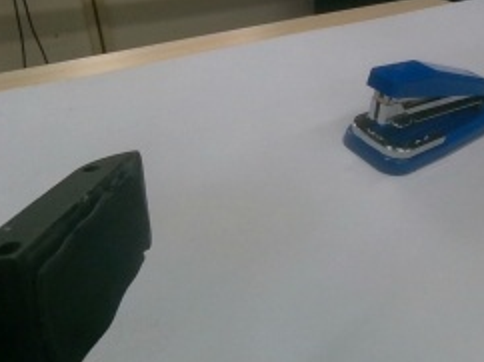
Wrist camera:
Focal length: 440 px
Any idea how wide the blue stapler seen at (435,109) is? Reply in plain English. The blue stapler seen at (435,109) is roughly 6.9 centimetres across.
